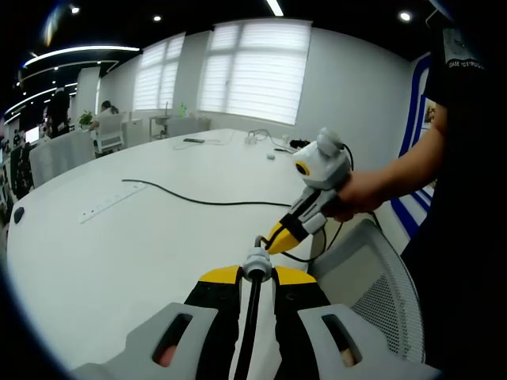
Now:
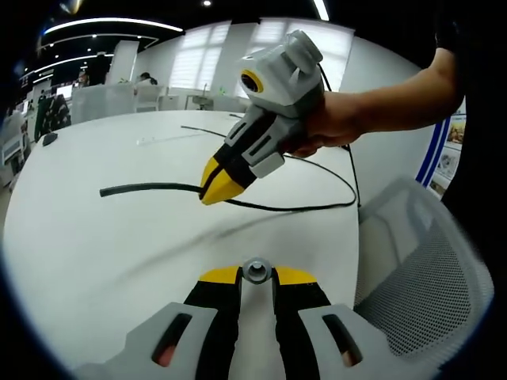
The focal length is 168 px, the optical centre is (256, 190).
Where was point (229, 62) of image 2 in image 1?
[187, 76]
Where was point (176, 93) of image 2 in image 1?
[139, 116]
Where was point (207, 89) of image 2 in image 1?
[168, 108]
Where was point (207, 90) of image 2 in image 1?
[169, 108]
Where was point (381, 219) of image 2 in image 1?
[334, 283]
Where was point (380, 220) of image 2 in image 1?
[333, 284]
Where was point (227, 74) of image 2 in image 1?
[186, 88]
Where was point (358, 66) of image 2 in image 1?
[319, 59]
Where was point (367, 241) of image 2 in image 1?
hidden
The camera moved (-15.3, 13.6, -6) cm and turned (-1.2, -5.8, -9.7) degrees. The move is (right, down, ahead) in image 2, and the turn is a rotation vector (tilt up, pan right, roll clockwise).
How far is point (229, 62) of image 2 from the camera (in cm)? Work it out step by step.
In image 1: (187, 76)
Lens distortion: too large to triangulate
Depth by eye: about 265.6 cm
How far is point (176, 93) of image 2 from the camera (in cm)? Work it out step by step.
In image 1: (139, 116)
Lens distortion: too large to triangulate
Depth by eye: about 354.3 cm
